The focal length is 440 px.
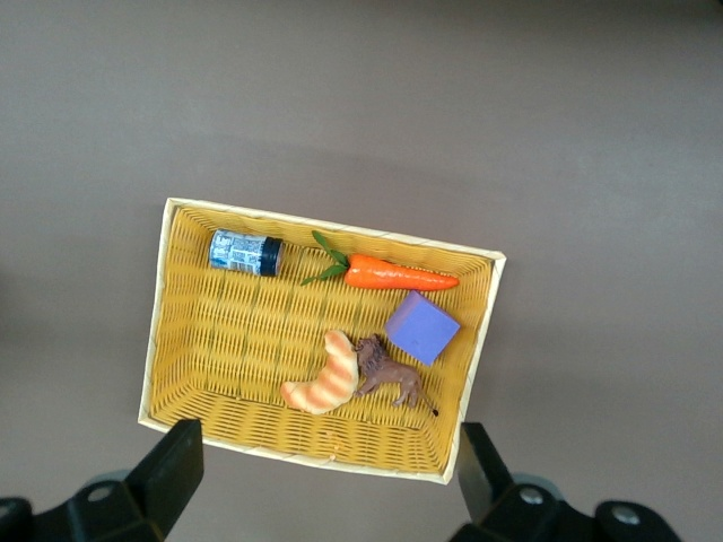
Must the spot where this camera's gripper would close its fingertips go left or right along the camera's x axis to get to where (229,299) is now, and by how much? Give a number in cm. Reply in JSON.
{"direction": "left", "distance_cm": 16.3}

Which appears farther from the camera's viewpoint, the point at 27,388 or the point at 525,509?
the point at 27,388

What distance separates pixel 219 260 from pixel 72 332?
0.244 meters

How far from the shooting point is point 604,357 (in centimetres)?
58.1

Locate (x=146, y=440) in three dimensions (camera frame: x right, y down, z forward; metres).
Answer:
(-0.297, 0.230, 0.591)

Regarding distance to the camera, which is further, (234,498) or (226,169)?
(234,498)

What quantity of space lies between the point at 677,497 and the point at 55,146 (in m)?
0.951

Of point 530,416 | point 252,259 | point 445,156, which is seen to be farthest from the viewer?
point 530,416

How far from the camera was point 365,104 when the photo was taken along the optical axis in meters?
0.540

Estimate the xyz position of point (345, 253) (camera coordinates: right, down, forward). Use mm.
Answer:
(-24, -24, 548)

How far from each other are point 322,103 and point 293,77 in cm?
4.7

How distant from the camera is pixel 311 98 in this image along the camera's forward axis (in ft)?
1.766

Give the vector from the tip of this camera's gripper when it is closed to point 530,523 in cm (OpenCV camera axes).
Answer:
(4.7, -0.5, -7.0)

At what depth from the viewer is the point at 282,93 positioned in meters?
0.537

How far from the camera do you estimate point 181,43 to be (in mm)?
529

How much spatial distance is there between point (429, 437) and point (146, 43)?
0.608 metres

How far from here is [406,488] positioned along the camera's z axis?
602 millimetres

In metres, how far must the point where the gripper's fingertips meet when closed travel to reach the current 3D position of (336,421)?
0.437

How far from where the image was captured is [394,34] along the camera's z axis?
0.530 meters

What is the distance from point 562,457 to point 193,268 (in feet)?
1.815

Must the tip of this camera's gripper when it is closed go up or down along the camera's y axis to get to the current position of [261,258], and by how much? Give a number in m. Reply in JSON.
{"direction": "up", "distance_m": 0.077}

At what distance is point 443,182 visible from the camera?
21.73 inches

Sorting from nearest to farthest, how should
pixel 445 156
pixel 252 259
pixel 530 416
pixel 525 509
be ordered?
pixel 525 509 < pixel 252 259 < pixel 445 156 < pixel 530 416

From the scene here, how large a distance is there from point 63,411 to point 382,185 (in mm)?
524

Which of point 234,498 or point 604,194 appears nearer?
point 604,194

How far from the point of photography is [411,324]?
508mm

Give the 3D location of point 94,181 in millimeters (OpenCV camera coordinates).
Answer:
(-342, -116, 549)
